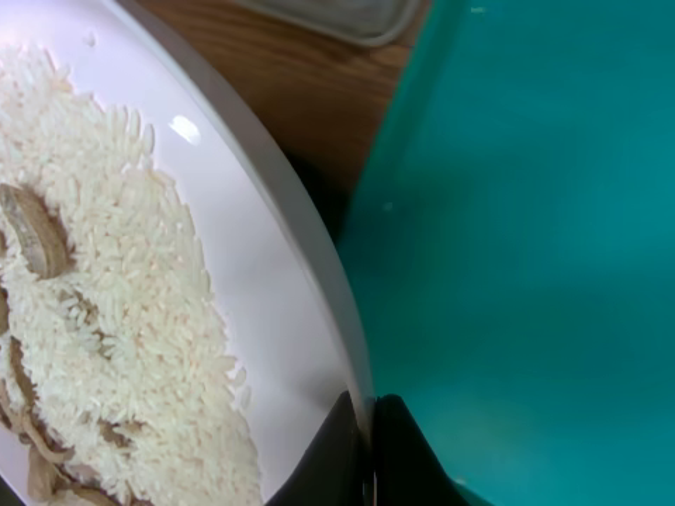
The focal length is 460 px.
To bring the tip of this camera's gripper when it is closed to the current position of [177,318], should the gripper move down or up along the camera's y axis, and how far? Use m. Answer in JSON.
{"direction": "up", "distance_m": 0.019}

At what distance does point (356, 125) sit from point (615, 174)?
0.464ft

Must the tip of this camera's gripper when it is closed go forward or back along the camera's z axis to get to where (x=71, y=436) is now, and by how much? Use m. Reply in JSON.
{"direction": "forward", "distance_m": 0.033}

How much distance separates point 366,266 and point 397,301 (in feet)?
0.091

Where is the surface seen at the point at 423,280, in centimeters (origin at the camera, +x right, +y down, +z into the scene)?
(5.0, 1.6, 25.8)

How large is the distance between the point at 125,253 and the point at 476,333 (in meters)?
0.192

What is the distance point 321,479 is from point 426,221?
20.7 cm

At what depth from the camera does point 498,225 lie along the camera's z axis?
23.9 centimetres

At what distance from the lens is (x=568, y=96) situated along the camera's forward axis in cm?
22.1

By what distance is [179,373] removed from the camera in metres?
0.109

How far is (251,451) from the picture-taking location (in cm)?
10.8

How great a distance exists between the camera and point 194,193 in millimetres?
102

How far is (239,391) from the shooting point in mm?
105

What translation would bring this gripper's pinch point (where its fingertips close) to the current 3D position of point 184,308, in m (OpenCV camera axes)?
(-0.040, -0.021, 0.011)

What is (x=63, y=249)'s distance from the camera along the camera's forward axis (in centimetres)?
12.2

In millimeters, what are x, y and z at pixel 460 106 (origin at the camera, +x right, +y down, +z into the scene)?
(67, -79, 242)

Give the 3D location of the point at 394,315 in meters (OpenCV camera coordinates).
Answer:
(0.034, 0.037, 0.267)

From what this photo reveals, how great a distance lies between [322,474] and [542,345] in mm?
206

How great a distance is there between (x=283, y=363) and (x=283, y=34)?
244 millimetres

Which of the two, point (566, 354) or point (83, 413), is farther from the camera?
point (566, 354)

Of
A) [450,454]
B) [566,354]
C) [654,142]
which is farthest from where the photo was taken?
[450,454]

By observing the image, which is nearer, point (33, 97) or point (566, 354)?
point (33, 97)

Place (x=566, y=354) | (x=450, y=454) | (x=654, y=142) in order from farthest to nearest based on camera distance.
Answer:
(x=450, y=454) → (x=566, y=354) → (x=654, y=142)

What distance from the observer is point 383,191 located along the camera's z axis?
0.262m

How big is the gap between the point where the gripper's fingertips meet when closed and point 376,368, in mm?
183

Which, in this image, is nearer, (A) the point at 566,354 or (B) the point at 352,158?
(A) the point at 566,354

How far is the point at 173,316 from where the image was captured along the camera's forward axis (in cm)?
10.8
